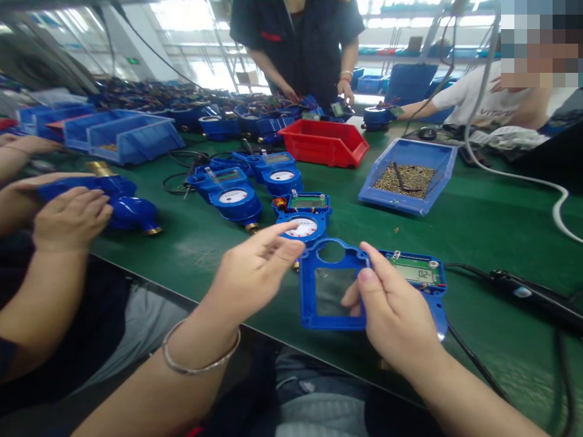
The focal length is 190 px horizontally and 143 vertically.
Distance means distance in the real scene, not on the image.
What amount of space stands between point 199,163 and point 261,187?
280 mm

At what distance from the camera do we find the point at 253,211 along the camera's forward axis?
0.430m

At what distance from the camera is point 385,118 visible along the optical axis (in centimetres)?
79.1

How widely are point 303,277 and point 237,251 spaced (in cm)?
7.3

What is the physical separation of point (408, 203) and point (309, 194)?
22.8 centimetres

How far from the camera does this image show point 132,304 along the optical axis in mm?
519

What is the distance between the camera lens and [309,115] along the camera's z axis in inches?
28.54

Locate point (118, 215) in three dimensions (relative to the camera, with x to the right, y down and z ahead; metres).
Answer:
(-0.337, -0.008, 0.437)

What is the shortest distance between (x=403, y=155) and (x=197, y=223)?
606mm

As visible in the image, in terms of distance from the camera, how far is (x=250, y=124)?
30.96 inches

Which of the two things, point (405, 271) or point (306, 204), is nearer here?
point (405, 271)

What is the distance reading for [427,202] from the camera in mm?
375

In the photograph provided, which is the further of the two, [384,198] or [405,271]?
[384,198]

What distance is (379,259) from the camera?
17.1 centimetres

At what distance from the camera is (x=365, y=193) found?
440 millimetres

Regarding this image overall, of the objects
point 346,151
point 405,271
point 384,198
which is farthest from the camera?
point 346,151

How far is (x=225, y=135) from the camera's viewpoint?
0.849 metres

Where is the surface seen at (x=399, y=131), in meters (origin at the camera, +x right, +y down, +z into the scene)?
(0.528, -0.568, 0.879)

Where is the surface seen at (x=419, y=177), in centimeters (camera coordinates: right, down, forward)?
(35.1, -14.9, 48.3)

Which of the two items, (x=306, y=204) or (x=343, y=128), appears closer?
(x=306, y=204)

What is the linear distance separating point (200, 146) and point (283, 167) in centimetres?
71.8

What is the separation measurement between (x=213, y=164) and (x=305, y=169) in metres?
0.274

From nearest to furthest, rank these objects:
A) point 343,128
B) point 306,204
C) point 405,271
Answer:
1. point 405,271
2. point 306,204
3. point 343,128
